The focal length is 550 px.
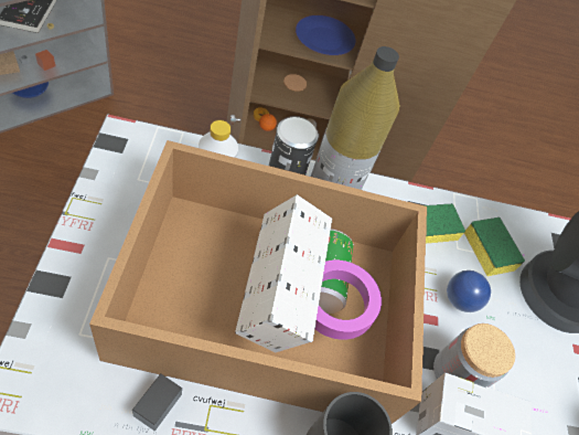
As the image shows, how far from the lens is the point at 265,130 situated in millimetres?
2304

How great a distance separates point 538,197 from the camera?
7.847 feet

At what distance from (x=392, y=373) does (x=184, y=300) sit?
311mm

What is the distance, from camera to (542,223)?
1.016 metres

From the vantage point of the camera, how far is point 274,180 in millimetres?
818

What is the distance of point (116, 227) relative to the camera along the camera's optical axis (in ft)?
2.772

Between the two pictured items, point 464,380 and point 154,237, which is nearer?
point 464,380

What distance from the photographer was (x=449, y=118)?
2.581 m

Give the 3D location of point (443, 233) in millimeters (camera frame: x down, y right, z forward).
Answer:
(27, 260, 919)

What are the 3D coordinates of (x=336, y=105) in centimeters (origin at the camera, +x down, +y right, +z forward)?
(-15.7, 6.7, 77.2)

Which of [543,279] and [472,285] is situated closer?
[472,285]

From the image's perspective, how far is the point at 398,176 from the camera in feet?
7.401

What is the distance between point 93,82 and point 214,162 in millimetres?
1695

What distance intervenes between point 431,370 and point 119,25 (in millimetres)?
2266

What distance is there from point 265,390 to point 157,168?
1.111 feet

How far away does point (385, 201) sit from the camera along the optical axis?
817mm

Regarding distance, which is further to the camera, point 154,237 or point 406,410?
point 154,237
